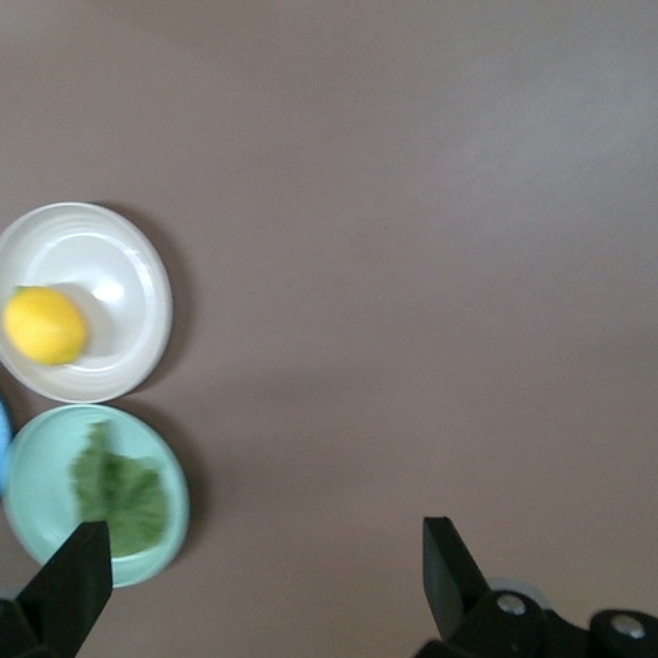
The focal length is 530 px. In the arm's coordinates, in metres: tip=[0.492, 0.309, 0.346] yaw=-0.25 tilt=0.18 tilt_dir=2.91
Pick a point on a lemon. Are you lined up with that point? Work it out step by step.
Lemon: at (43, 322)
Spot straight below the gripper: (354, 350)
Offset right in the image ≈ -0.279 m
Offset up in the image ≈ 0.033 m
Image right, in the arm's axes = (cos(yaw), sin(yaw)) = (cos(-0.25), sin(-0.25)) = (0.969, -0.247)
Image up, in the arm's axes = (-sin(yaw), cos(yaw)) = (0.247, 0.969)
Move = offset right * image right + offset up * image up = -0.279 * (0.969, -0.247) + 0.033 * (0.247, 0.969) = (-0.262, 0.101) m
Goal = tip + move = (0.492, 0.309) + (-0.262, 0.101) = (0.230, 0.410) m
Length of the move = sqrt((-0.262)^2 + 0.101^2) = 0.281 m
Lined up (within 0.02 m)? 0.281 >= 0.02, so no
